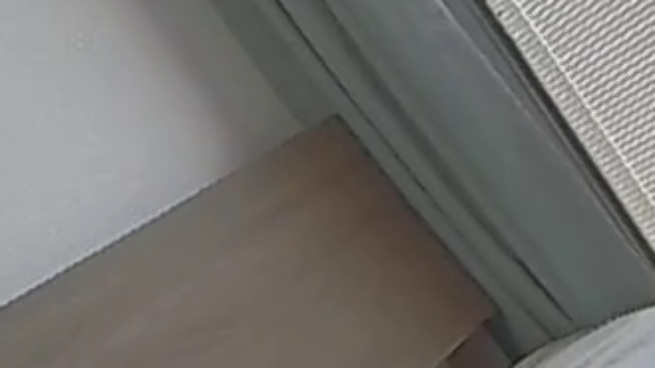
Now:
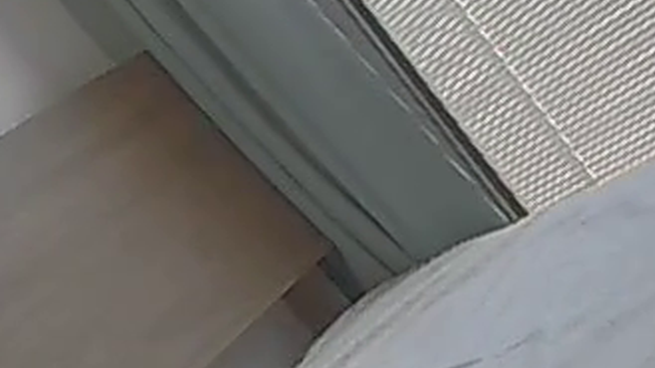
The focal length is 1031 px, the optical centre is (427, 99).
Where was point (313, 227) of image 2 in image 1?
[481, 288]
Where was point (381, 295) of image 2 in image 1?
[548, 357]
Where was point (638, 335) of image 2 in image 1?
out of view
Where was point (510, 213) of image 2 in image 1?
out of view
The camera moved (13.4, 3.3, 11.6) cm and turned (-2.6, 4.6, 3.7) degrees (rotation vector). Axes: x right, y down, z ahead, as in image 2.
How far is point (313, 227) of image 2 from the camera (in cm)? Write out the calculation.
Same point in image 1: (481, 288)
Lens distortion: small
Corrected for the turn = (481, 288) rotated by (2.6, -4.6, -3.7) degrees = (409, 239)
Parallax in x = 409 − 313 = 96 px
Pixels from centre = 409 − 427 = -18 px
Depth = (focal length × move right − pixels from centre × move ahead) / parallax = (1031 × 13.4 − (-18) × 11.6) / 96 = (13815.4 − (-208.8)) / 96 = 14024.2 / 96 = 146.1 cm
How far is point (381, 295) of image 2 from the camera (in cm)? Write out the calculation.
Same point in image 1: (548, 357)
Lens distortion: small
Corrected for the turn = (548, 357) rotated by (2.6, -4.6, -3.7) degrees = (479, 301)
Parallax in x = 479 − 381 = 98 px
Pixels from centre = 479 − 427 = 52 px
Depth = (focal length × move right − pixels from centre × move ahead) / parallax = (1031 × 13.4 − 52 × 11.6) / 98 = (13815.4 − 603.2) / 98 = 13212.2 / 98 = 134.8 cm
